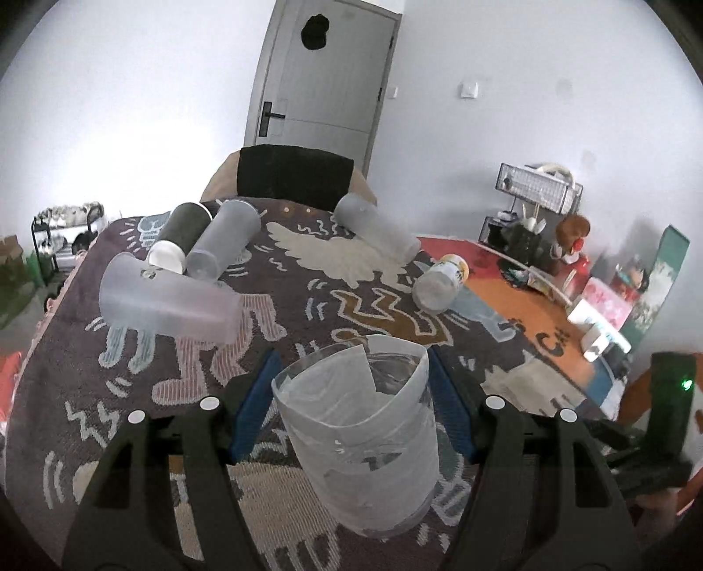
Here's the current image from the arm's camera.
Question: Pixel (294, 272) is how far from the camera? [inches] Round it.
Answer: about 17 in

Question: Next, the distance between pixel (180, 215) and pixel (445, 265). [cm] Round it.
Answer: about 43 cm

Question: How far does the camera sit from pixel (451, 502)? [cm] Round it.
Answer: about 15 cm

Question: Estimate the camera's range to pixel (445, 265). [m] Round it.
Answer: about 0.41 m

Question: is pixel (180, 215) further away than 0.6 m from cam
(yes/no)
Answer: no

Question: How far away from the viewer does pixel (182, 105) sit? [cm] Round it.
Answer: about 115 cm

